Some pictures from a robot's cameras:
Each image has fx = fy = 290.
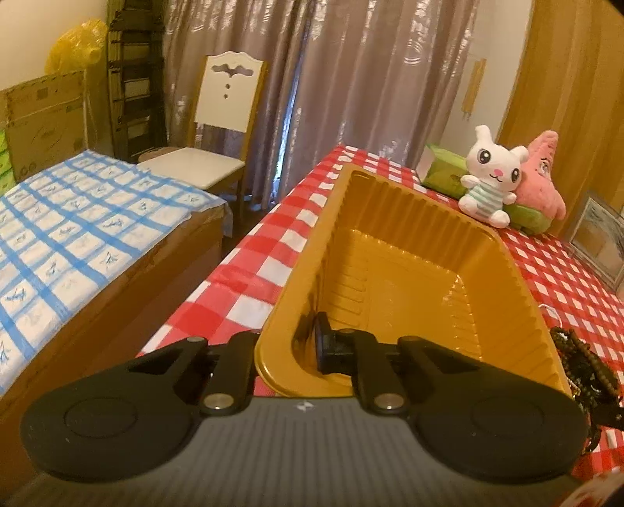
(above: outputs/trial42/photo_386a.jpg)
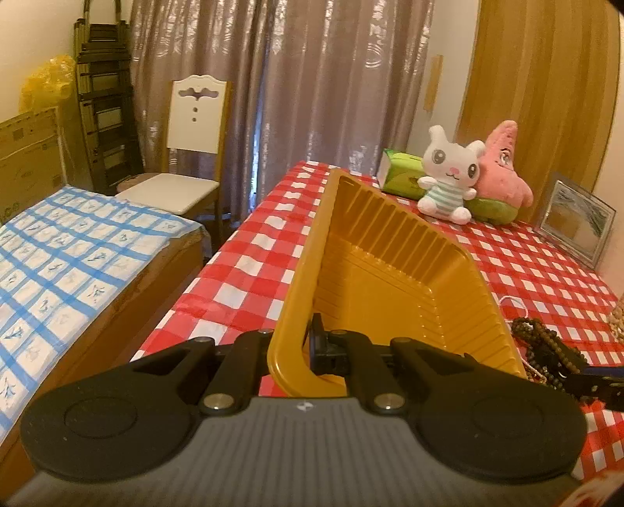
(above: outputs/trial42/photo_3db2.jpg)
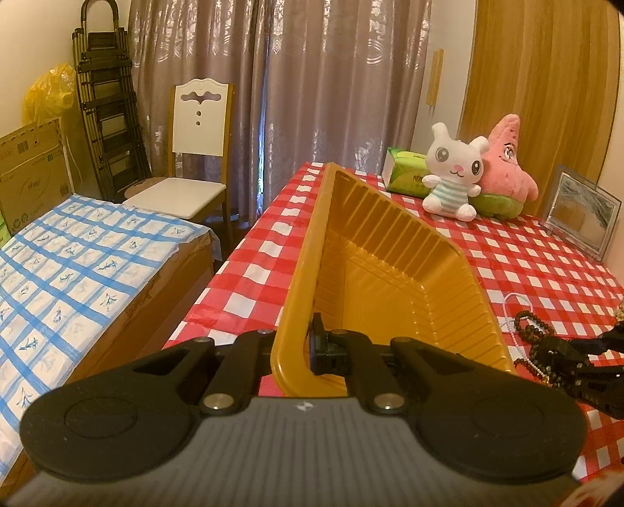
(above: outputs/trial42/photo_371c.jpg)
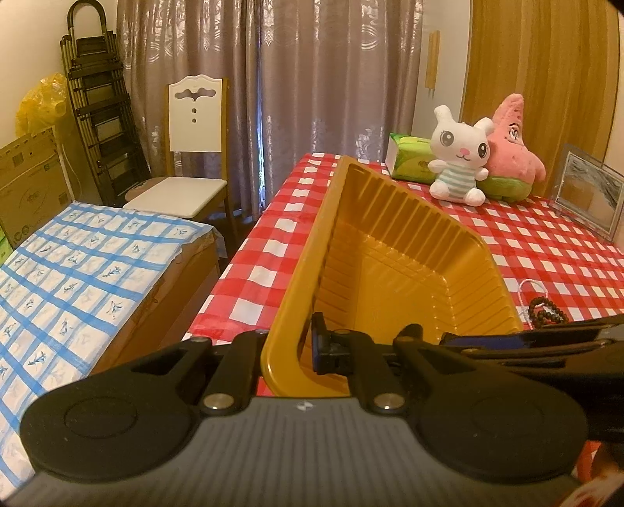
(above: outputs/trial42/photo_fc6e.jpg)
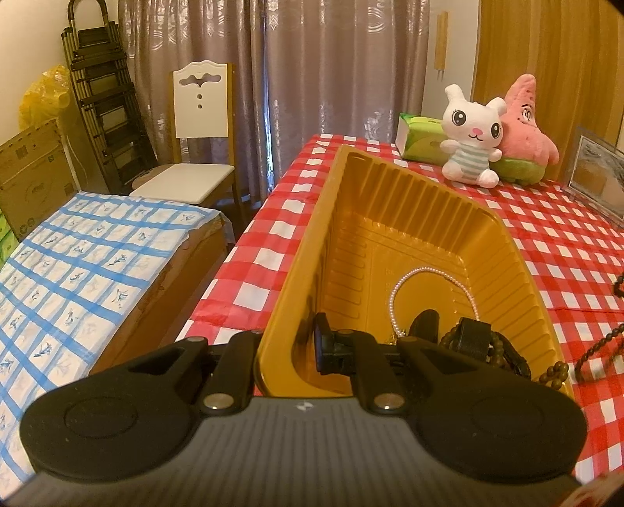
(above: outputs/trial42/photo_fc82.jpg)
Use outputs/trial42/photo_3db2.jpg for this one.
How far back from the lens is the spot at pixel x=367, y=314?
Roughly 25.6 cm.
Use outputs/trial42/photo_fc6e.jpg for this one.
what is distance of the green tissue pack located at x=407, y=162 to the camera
Around 54.9 cm.
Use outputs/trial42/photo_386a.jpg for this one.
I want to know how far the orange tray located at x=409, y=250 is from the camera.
Somewhere near 32.9 cm.
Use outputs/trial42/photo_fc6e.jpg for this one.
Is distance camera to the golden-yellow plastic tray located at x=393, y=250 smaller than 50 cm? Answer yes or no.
Yes
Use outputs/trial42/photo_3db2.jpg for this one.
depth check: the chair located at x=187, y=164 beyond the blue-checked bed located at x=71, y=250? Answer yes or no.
Yes
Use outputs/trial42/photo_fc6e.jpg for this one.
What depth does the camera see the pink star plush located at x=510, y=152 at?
Around 46.8 cm.
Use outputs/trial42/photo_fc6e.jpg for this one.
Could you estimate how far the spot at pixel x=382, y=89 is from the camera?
The camera is 125.6 cm from the spot at pixel x=382, y=89.
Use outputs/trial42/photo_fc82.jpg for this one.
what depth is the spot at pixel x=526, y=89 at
It's about 40.9 cm away.
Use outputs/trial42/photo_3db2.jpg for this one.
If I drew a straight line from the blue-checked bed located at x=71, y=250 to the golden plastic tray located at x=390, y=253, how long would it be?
Estimated: 89.3 cm.
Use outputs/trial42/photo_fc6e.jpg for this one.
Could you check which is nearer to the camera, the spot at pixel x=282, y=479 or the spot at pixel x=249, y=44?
Closer: the spot at pixel x=282, y=479
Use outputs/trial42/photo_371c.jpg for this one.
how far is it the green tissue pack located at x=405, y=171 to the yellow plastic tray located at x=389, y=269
That's roughly 30.7 cm.
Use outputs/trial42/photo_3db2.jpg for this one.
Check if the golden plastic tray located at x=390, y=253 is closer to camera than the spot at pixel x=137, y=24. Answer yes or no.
Yes
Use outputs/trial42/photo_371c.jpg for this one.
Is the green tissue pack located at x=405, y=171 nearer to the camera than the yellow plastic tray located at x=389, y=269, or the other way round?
The yellow plastic tray sits closer.
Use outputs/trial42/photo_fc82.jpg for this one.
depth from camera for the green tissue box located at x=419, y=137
Maybe 50.7 cm.
